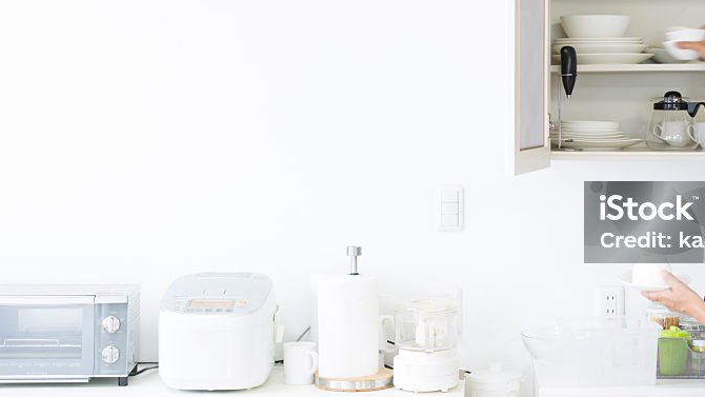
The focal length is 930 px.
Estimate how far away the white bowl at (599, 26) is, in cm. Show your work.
Edges: (561, 26), (629, 26)
Actual size ≈ 18.3 cm
Size in the image = 629 − 561 = 68 px
Depth = focal length × actual size ÷ size in the image = 930 × 18.3 ÷ 68 = 250.3 cm
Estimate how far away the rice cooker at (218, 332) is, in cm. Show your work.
Edges: (157, 332), (278, 332)
Actual size ≈ 30.7 cm
Size in the image = 278 − 157 = 121 px
Depth = focal length × actual size ÷ size in the image = 930 × 30.7 ÷ 121 = 236.0 cm
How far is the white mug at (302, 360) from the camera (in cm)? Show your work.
Edges: (300, 341), (299, 385)
Actual size ≈ 11.8 cm
Size in the image = √((300 − 299)² + (385 − 341)²) = 44 px
Depth = focal length × actual size ÷ size in the image = 930 × 11.8 ÷ 44 = 249.4 cm
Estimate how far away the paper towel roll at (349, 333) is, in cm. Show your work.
Edges: (348, 274), (350, 377)
Actual size ≈ 26.9 cm
Size in the image = √((350 − 348)² + (377 − 274)²) = 103 px
Depth = focal length × actual size ÷ size in the image = 930 × 26.9 ÷ 103 = 242.9 cm
